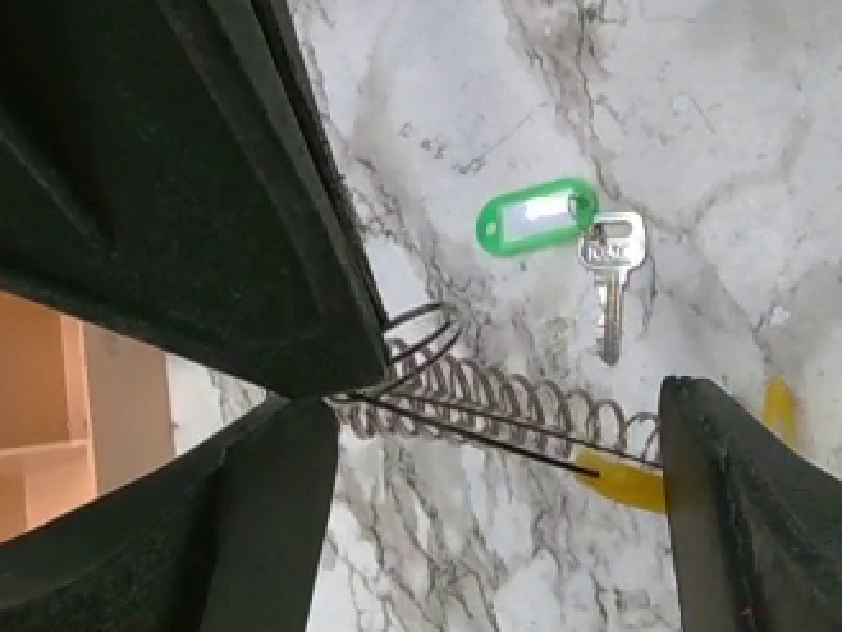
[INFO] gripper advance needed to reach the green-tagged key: 16.9 centimetres.
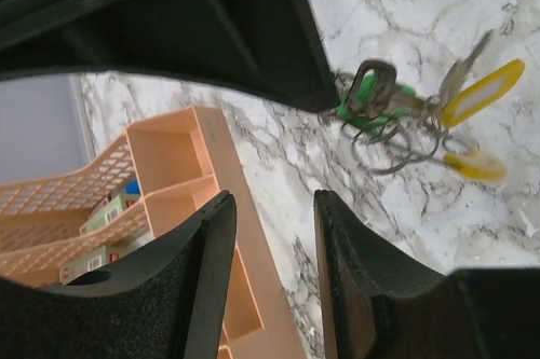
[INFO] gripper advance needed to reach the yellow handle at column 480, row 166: 11.1 centimetres.
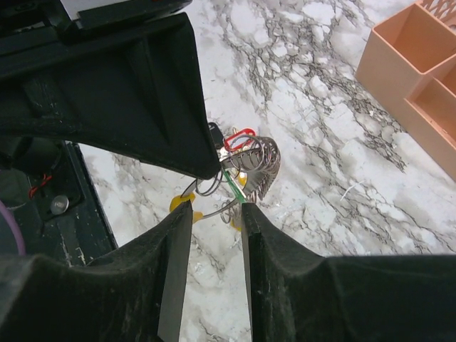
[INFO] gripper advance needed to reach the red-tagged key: 20.6 centimetres.
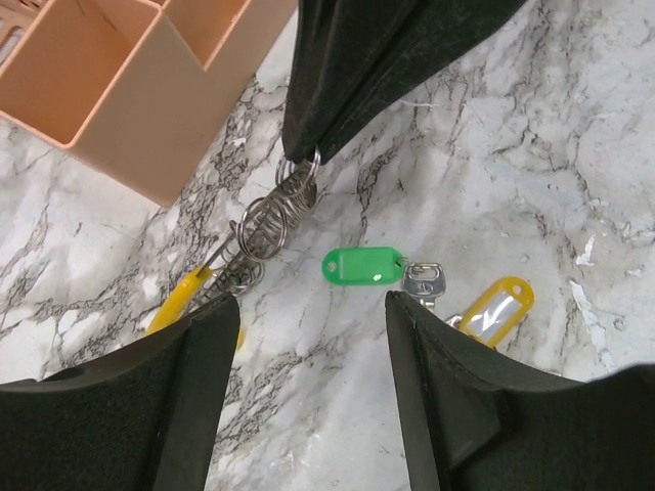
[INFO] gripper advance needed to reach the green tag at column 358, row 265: 6.3 centimetres.
